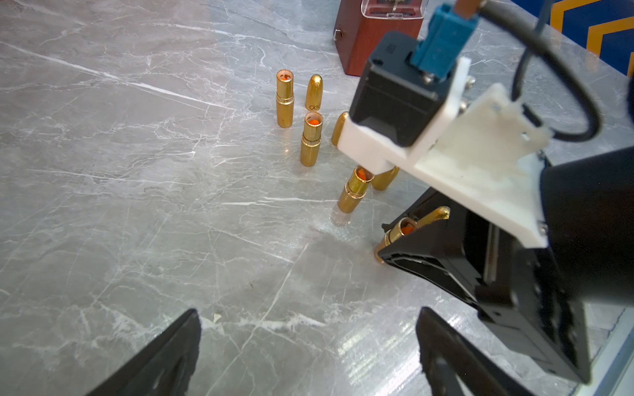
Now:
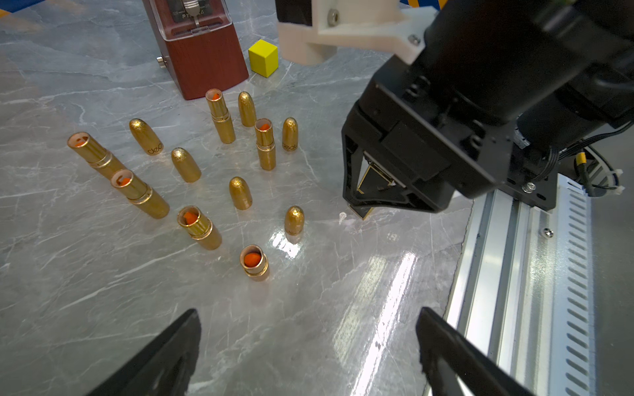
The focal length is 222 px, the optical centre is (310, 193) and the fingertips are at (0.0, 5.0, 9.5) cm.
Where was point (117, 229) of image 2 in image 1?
[273, 160]
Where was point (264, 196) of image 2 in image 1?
[400, 187]
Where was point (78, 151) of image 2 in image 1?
[278, 85]
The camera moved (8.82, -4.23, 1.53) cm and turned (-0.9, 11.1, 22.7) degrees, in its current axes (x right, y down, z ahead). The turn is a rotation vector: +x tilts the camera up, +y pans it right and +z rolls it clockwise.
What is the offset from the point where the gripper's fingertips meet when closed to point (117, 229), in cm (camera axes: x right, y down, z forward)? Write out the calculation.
In image 1: (273, 160)
Lens distortion: small
Without the rotation = (273, 160) rotated by (0.9, -11.1, -22.7) degrees = (216, 181)
Shift in x = 216 - 117 = 99 px
Pixels from centre = 216 - 310 = -94 px
Depth = (focal length · move right - pixels from centre · move ahead) / shift = (222 · 8.82 - (-94) · 1.53) / 99 = (1958.04 - (-143.82)) / 99 = 2101.86 / 99 = 21.2 cm
Right of the camera ≈ -18.4 cm
Down from the camera ≈ 3.2 cm
From the fingertips = (right, down, depth) - fingertips = (-18.4, 3.2, 21.2) - (0.0, 5.0, 9.5) = (-18.4, -1.8, 11.7) cm
Would the fingertips close on that exact spot? no
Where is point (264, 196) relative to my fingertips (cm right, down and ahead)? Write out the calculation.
In image 1: (400, 187)
Lens distortion: small
Without the rotation = (400, 187) rotated by (0.9, -11.1, -22.7) degrees = (345, 160)
Shift in x = 345 - 264 = 81 px
Pixels from centre = 345 - 310 = 35 px
Depth = (focal length · move right - pixels from centre · move ahead) / shift = (222 · 8.82 - 35 · 1.53) / 81 = (1958.04 - 53.55) / 81 = 1904.49 / 81 = 23.5 cm
Right of the camera = (x - centre x) · depth / focal length = (264 - 310) · 23.5 / 222 = -4.9 cm
Down from the camera = (y - centre y) · depth / focal length = (196 - 193) · 23.5 / 222 = 0.3 cm
From the fingertips = (right, down, depth) - fingertips = (-4.9, 0.3, 23.5) - (0.0, 5.0, 9.5) = (-4.9, -4.7, 14.0) cm
Would the fingertips close on that exact spot? no
